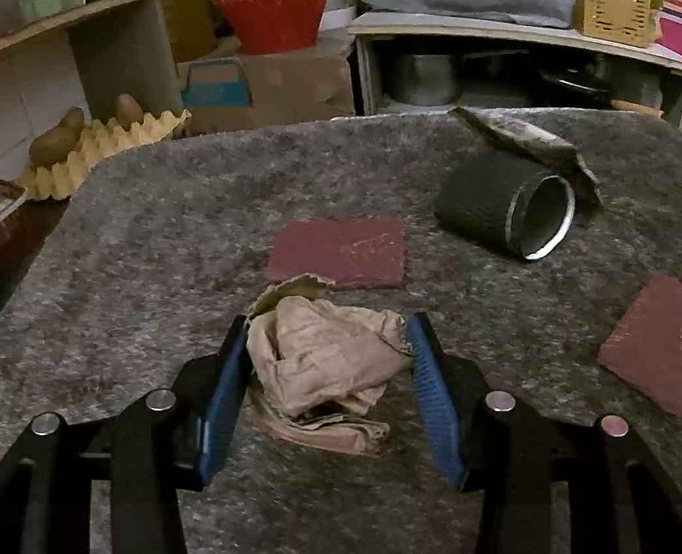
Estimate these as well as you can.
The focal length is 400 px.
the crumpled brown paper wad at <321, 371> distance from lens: 10.1 centimeters.
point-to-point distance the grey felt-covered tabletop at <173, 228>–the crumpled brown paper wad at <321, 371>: 24.7 centimeters.
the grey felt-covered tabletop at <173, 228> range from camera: 30.3 centimeters.
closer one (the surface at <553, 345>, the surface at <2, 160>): The surface at <553, 345>.
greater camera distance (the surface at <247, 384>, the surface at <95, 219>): The surface at <95, 219>.
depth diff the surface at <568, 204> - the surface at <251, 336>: 12.2 centimeters.
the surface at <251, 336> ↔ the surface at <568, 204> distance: 21.9 centimeters.
